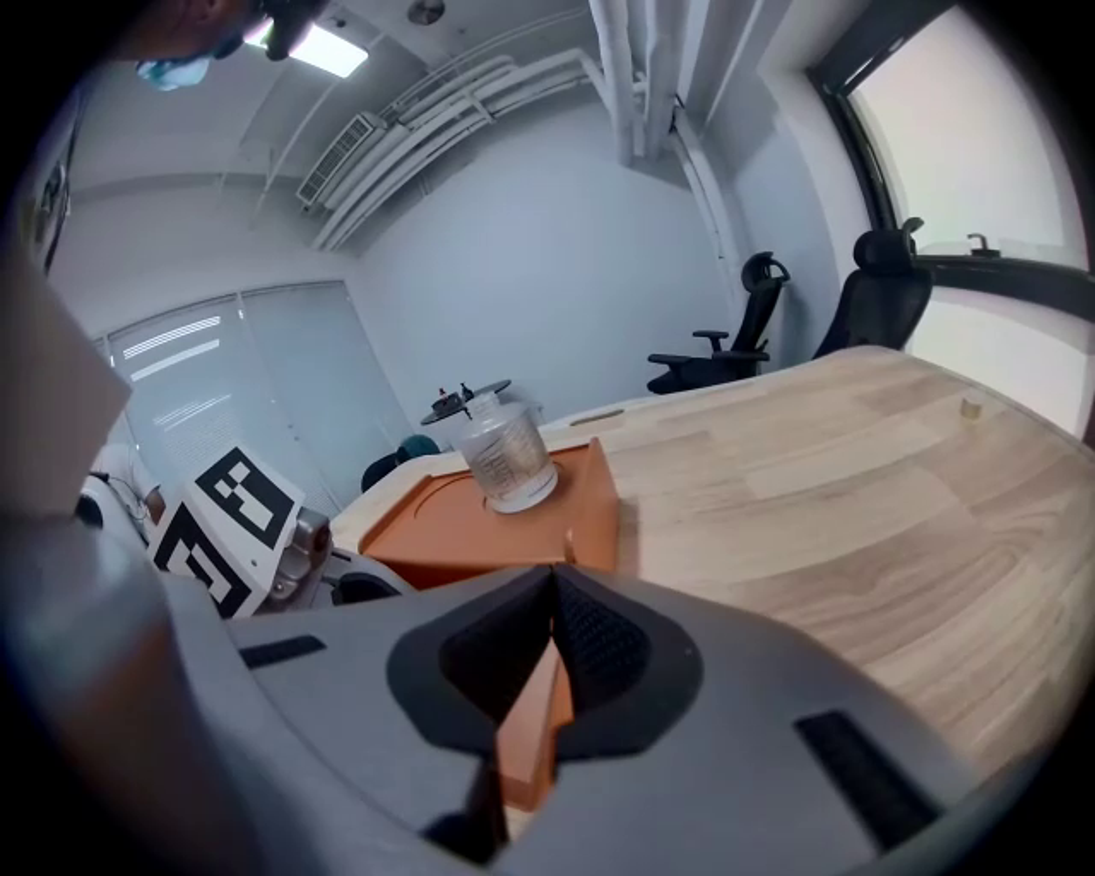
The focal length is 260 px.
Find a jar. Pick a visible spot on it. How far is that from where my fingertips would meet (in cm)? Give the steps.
Where the fingertips would meet: at (535, 557), depth ≈ 10.7 cm
Jar: at (503, 447), depth ≈ 19.4 cm
Ahead = object depth - fingertip depth = 19.4 - 10.7 = 8.7 cm
Right of the fingertips ≈ -2.9 cm
Down from the fingertips ≈ -4.4 cm
Distance = √(ahead² + right² + down²) = √(8.7² + (-2.9)² + (-4.4)²) = 10.2 cm
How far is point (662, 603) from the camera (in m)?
0.071
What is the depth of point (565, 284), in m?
1.801
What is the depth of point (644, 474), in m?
0.309
